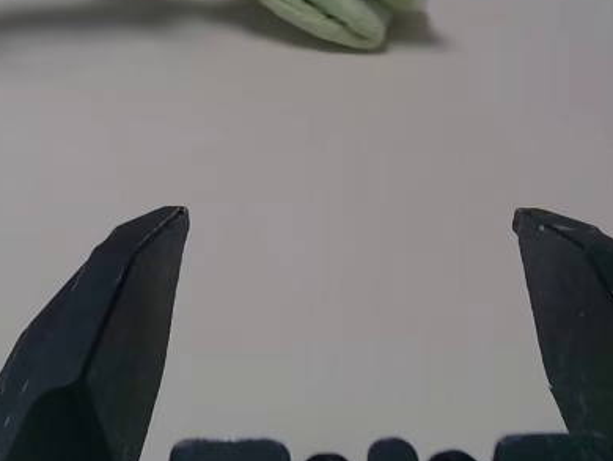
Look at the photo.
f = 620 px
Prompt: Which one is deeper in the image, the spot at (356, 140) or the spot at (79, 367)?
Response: The spot at (356, 140).

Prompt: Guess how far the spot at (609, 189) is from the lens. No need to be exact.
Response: Approximately 30 cm.

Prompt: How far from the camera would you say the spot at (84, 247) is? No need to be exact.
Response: Approximately 26 cm.

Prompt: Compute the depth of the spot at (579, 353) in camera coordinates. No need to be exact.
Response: Approximately 10 cm.

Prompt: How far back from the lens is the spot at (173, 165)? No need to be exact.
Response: Approximately 30 cm.

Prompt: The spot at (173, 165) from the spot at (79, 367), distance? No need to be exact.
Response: Approximately 23 cm.

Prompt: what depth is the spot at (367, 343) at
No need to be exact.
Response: Approximately 23 cm.

